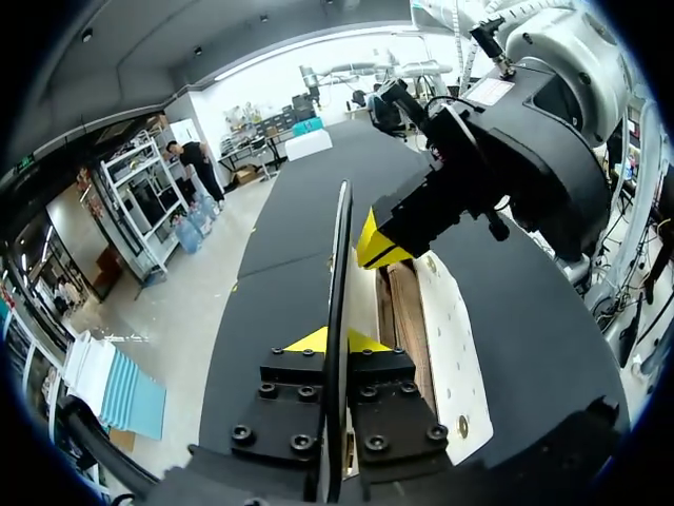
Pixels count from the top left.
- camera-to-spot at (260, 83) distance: 3.97 m
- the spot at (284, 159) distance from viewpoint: 4.84 m
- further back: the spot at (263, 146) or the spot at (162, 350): the spot at (263, 146)
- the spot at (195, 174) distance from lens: 3.39 m
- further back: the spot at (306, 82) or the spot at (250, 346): the spot at (306, 82)
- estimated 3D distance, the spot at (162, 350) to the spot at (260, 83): 5.49 m
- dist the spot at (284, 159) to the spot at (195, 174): 2.15 m
